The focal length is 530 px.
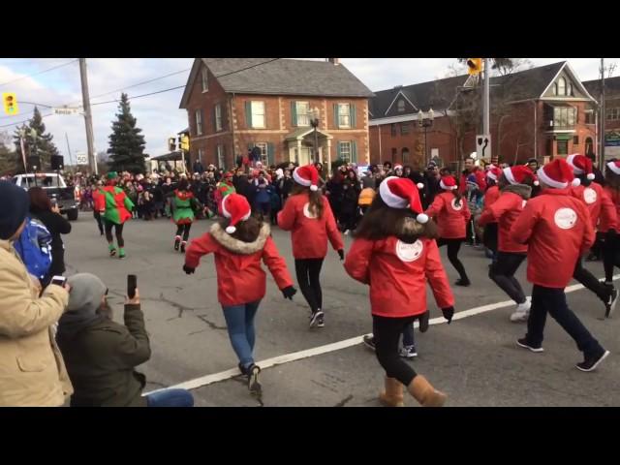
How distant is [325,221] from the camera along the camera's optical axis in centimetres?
618

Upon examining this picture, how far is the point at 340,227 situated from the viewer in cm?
1469

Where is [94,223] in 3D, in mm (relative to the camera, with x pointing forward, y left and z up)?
(20078, 8201, 350)

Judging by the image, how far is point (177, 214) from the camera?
11.8 metres

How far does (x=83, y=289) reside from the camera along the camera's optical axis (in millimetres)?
2734

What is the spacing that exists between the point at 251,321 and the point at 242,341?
10.5 inches

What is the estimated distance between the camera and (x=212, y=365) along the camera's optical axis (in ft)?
16.8

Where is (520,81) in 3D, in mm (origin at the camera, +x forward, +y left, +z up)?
(44281, -17679, 12640)

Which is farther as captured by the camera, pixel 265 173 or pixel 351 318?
pixel 265 173

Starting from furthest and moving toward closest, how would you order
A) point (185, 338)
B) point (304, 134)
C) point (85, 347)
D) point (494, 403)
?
1. point (304, 134)
2. point (185, 338)
3. point (494, 403)
4. point (85, 347)

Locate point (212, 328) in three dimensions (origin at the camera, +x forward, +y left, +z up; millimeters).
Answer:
(6301, 1162, -1151)

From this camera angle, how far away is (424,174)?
13.5 metres

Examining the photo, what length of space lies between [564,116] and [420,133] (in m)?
12.8

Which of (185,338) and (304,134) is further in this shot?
(304,134)

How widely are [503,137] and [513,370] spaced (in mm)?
48208

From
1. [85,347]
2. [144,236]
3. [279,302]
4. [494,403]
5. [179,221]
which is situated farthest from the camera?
[144,236]

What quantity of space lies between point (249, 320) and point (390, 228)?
1719 mm

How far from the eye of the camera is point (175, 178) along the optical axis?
22281mm

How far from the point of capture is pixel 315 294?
20.4 ft

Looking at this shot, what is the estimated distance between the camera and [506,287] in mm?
6191

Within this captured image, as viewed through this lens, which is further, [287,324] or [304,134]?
[304,134]

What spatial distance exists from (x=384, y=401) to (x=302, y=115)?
123ft

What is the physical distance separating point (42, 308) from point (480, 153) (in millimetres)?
15135
